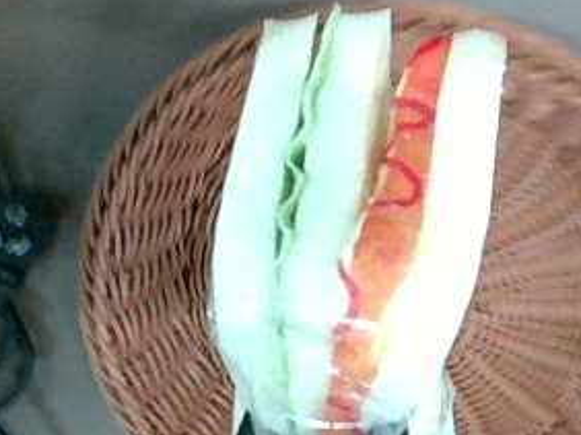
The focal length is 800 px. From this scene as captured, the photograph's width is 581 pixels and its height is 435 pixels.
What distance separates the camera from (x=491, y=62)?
144 mm

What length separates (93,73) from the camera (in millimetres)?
408

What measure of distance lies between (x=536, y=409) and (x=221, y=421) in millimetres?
165

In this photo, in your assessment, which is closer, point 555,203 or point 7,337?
point 555,203

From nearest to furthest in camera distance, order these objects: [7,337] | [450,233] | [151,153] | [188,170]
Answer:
[450,233], [151,153], [188,170], [7,337]

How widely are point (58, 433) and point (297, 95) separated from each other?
0.403 m

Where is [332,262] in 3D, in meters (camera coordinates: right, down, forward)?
(0.007, 0.007, 0.129)

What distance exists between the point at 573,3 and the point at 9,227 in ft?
0.973

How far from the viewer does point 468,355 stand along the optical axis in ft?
1.302

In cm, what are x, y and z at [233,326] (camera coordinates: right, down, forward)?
(-0.9, 1.7, 13.1)

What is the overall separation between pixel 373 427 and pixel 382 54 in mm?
66

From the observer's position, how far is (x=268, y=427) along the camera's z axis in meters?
0.135

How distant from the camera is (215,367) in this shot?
1.447ft

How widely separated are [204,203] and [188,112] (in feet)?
0.214

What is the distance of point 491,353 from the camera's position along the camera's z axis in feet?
1.295

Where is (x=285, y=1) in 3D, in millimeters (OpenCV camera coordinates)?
(-2, -101, 373)

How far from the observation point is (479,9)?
13.90 inches

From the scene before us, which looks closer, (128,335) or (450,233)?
(450,233)

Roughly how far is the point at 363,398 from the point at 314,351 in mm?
11

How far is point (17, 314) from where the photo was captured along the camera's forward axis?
468 millimetres

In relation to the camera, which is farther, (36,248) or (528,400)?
(36,248)

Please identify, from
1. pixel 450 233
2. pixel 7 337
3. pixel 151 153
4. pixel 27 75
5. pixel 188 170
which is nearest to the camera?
pixel 450 233

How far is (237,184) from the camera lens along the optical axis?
138 mm
